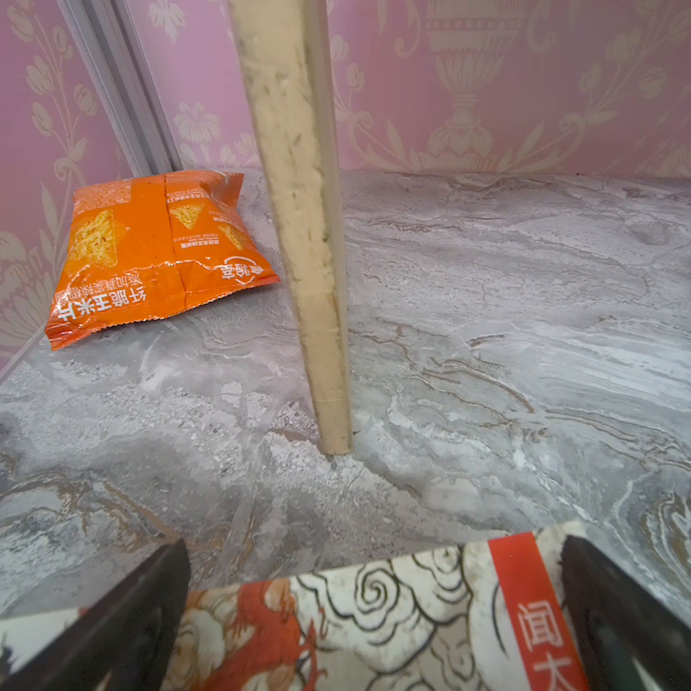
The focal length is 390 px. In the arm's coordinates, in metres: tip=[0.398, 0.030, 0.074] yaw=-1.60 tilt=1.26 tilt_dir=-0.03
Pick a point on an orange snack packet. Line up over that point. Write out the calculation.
Orange snack packet: pixel (162, 250)
Going straight down, the gripper lands at: (375, 623)
Error right in the image ≈ -0.128 m
Error up in the image ≈ 0.170 m
Image right, in the arm's axes = (cos(yaw), sin(yaw)) = (cos(-1.60), sin(-1.60)) = (-0.029, -1.000)
Image up, in the arm's axes = (-sin(yaw), cos(yaw)) = (1.000, -0.029)
Move = error right × image right + error up × image up = -0.128 × (-0.029, -1.000) + 0.170 × (1.000, -0.029) = (0.174, 0.123) m
Goal = tip + move = (0.398, 0.030) + (0.174, 0.123) = (0.572, 0.153) m
Distance to move = √(0.174² + 0.123²) = 0.213 m
Lined up before moving (within 0.02 m)? 0.213 ≥ 0.02, so no
